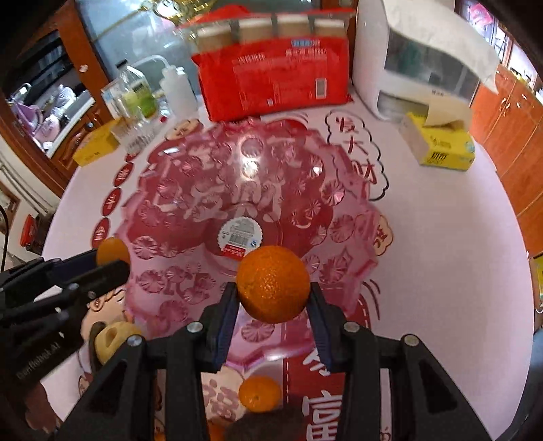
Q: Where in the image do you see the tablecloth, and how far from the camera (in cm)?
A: (441, 238), 21.9 centimeters
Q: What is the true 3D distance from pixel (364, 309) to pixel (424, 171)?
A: Approx. 25.2 centimeters.
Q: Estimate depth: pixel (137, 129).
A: Approx. 32.9 centimeters.
